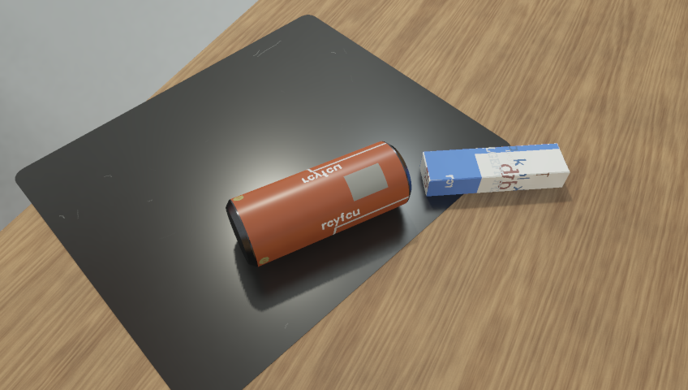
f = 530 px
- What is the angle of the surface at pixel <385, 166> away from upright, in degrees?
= 69
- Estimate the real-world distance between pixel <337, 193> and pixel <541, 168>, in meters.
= 0.17
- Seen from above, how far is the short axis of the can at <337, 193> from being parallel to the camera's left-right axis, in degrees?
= 63
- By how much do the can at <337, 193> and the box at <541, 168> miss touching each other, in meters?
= 0.02
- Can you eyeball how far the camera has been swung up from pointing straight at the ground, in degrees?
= 37
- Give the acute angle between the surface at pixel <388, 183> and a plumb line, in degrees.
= 43
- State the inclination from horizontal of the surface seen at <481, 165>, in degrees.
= 0
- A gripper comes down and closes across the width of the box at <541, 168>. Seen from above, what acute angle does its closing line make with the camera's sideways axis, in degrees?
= 85
